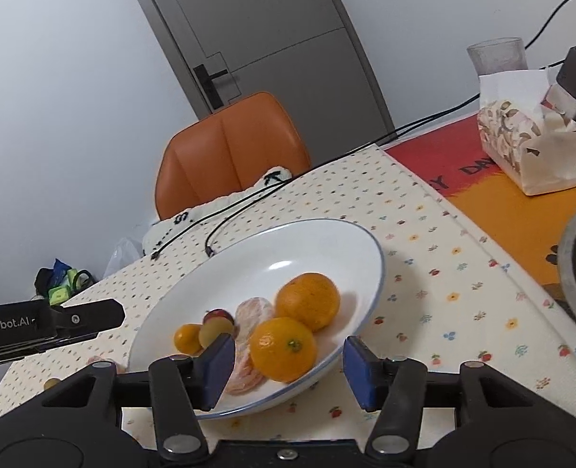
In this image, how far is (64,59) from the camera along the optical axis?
4.635 ft

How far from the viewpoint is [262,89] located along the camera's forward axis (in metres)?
1.62

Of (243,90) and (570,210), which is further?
(243,90)

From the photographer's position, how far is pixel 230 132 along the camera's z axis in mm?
924

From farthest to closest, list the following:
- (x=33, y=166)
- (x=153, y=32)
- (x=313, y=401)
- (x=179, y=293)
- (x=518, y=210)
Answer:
(x=33, y=166), (x=153, y=32), (x=179, y=293), (x=518, y=210), (x=313, y=401)

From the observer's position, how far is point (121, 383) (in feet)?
0.27

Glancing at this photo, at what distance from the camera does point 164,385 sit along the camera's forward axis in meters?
0.08

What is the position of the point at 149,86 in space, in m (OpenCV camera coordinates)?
(-0.673, -0.730, 1.551)

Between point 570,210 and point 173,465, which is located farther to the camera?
point 570,210

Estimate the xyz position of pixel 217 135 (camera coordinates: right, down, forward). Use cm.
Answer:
(-19.1, -27.0, 94.1)

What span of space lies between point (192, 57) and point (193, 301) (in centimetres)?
155.0

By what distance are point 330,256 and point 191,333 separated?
126 mm

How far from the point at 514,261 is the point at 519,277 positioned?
1.6cm

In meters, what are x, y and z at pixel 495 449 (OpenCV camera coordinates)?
(0.037, 0.038, 0.047)

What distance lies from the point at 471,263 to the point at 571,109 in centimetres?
32.0

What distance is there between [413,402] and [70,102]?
6.495ft

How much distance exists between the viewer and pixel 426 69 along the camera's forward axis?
3.667 feet

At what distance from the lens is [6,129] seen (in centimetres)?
147.7

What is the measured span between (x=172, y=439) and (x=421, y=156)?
0.46 metres

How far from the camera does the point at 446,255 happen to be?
0.25 m

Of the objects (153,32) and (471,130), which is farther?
(153,32)

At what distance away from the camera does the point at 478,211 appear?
0.28 metres

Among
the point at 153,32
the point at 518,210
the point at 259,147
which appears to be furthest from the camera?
the point at 153,32
